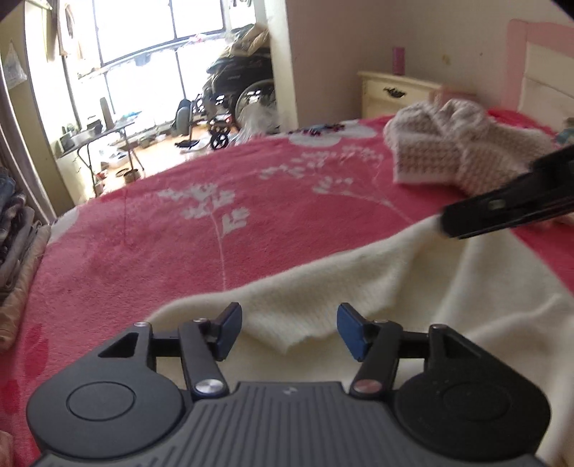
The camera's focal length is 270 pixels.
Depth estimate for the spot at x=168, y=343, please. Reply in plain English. The depth is 87 mm.
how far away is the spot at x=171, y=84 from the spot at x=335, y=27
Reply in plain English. Close to 1959 mm.
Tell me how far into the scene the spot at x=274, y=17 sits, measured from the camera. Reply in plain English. The depth is 1139 mm.
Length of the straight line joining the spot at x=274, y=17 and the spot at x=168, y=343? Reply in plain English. Close to 1726 mm.
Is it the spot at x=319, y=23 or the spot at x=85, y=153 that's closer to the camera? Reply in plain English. The spot at x=319, y=23 is closer.
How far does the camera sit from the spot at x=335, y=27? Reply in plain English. It's roughly 1111 mm from the lens.
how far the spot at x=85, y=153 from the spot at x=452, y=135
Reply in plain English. That's roughly 2405 mm.
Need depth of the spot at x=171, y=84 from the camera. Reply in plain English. 2270 mm, roughly.
